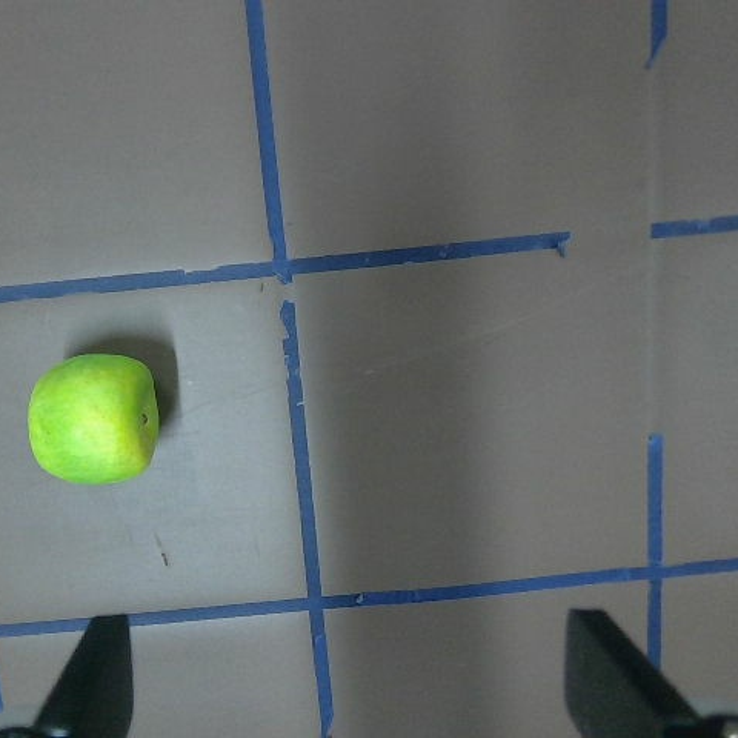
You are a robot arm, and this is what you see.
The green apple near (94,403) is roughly 7.4 centimetres across.
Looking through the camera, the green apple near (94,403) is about 40.5 centimetres away.
